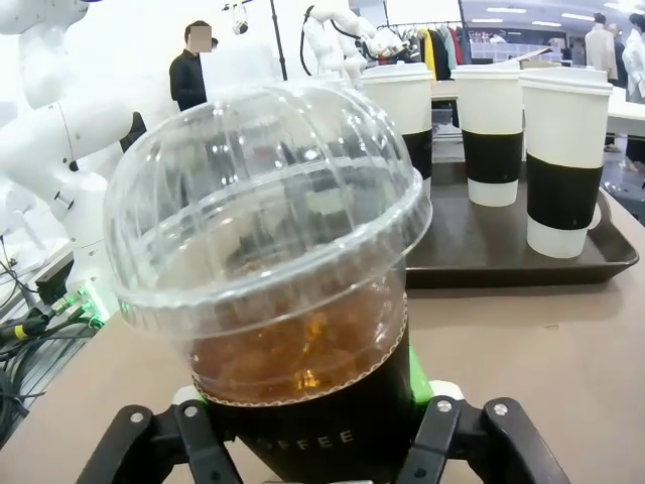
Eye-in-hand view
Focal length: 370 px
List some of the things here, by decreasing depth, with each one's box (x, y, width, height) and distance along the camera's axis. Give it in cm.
- white paper coffee cup: [361, 64, 72, 133]; 37.1 cm
- dark brown serving tray: [406, 162, 233, 127]; 34.9 cm
- white paper coffee cup: [453, 60, 70, 147]; 34.2 cm
- white paper coffee cup: [520, 68, 93, 190]; 22.2 cm

